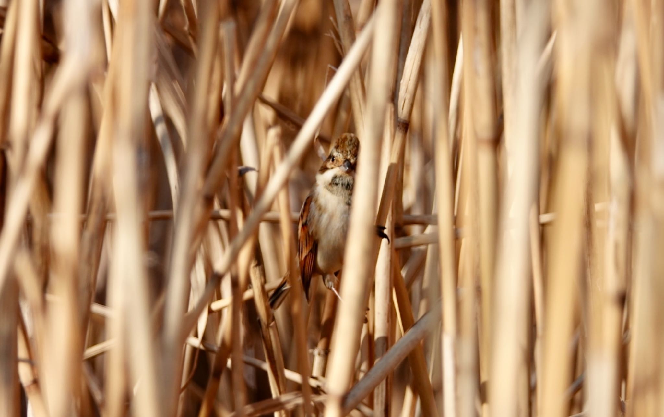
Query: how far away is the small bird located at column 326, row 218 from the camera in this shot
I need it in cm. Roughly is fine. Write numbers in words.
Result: sixty-three centimetres
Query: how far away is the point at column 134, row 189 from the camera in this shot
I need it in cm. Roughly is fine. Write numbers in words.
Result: thirty-seven centimetres
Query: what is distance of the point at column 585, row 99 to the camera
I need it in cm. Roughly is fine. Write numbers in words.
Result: thirty-six centimetres
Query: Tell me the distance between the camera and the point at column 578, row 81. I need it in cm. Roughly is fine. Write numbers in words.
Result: thirty-six centimetres
